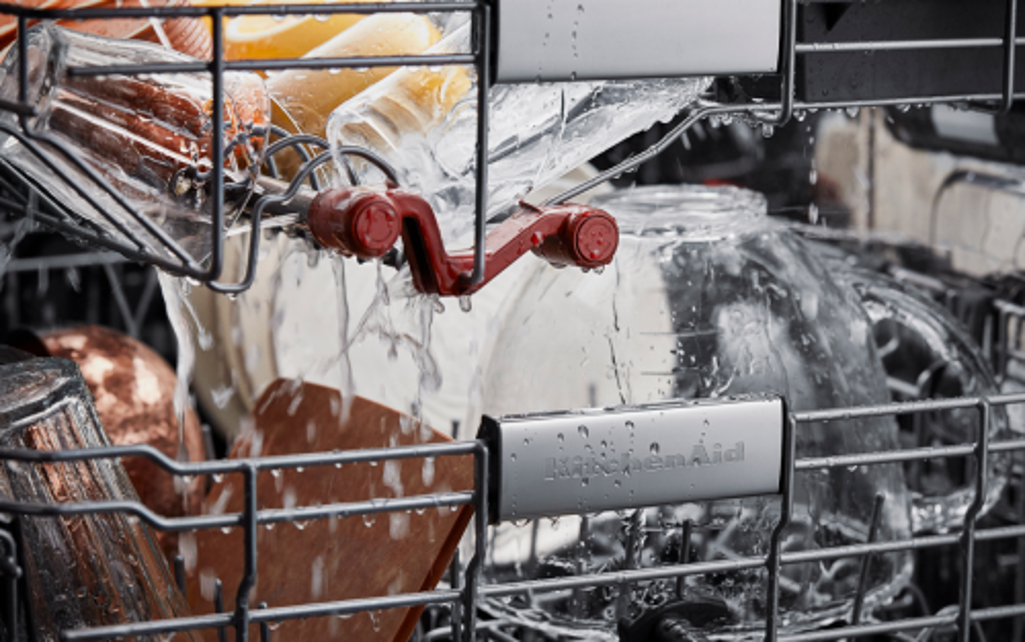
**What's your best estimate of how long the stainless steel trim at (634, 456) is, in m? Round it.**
0.11 m, roughly.

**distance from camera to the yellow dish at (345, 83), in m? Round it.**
Roughly 0.78 m.

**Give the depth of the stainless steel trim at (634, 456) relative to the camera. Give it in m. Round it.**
Its depth is about 0.72 m.

